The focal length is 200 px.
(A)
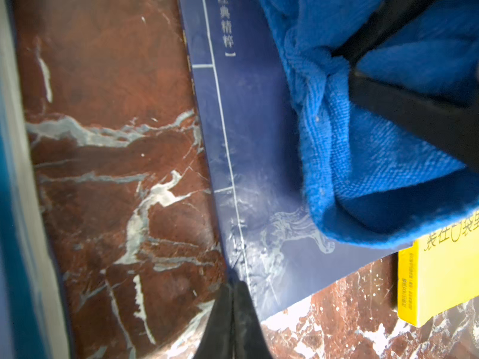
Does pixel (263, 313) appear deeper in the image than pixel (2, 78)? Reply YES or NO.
YES

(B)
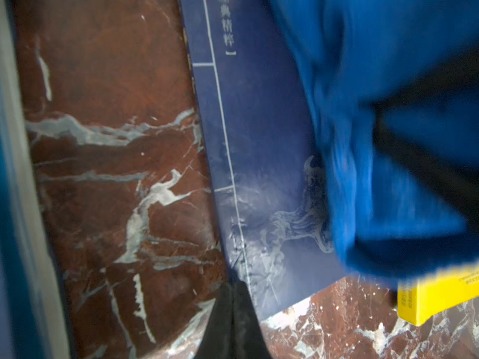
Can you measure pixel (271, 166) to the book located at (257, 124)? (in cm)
2.1 cm

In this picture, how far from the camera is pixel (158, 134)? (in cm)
It's about 8.5 cm away.

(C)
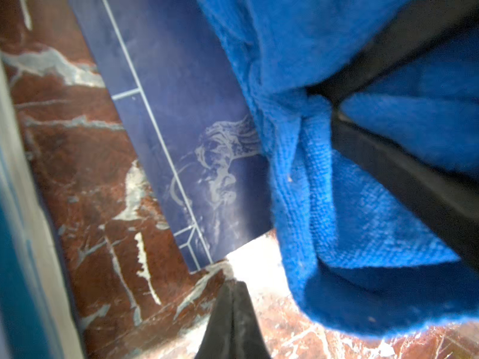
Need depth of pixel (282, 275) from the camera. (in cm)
Its depth is about 11.1 cm.

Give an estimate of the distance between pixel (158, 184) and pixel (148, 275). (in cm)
Somewhere around 3.7 cm.

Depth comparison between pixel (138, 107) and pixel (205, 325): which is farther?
I'd go with pixel (205, 325).

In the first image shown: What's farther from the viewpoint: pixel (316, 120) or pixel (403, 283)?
Pixel (403, 283) is further.

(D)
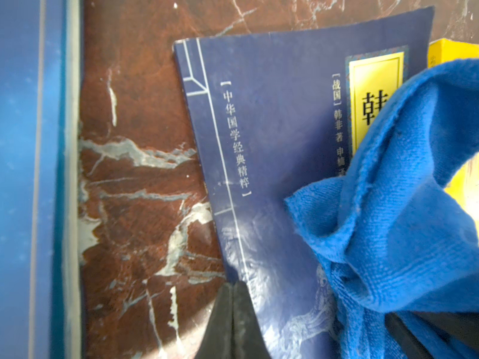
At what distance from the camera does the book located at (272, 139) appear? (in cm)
The book located at (272, 139) sits about 10.3 cm away.

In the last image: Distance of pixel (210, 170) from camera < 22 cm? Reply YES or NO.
YES

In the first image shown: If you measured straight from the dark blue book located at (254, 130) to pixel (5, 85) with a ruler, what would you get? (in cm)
Roughly 9.2 cm.

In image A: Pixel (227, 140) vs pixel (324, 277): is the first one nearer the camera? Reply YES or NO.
YES

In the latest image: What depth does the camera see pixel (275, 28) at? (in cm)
10.3 cm from the camera.

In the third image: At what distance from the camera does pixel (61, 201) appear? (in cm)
Roughly 6.9 cm.

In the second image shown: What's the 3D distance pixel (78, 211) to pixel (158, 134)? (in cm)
roughly 4.1 cm

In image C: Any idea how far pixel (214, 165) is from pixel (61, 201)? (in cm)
That's roughly 5.7 cm.

